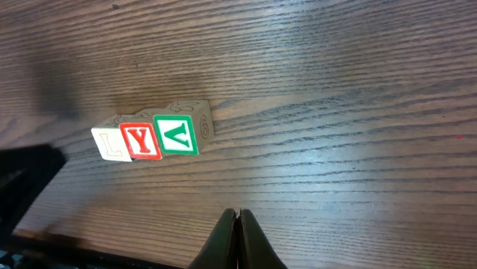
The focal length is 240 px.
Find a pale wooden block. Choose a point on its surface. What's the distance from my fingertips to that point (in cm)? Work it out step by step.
Where the fingertips would meet: pixel (235, 222), depth ~ 9.5 cm
Pale wooden block: pixel (106, 131), depth ~ 18.4 cm
Forward = object depth - fingertip depth = 18.4 - 9.5 = 8.9 cm
Right of the fingertips ~ -9.9 cm
Down from the fingertips ~ -3.6 cm
Distance = sqrt(forward**2 + right**2 + down**2) = sqrt(8.9**2 + (-9.9)**2 + (-3.6)**2) = 13.8 cm
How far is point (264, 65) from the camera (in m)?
0.156
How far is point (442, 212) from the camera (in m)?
0.163
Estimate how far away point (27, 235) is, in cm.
38.8
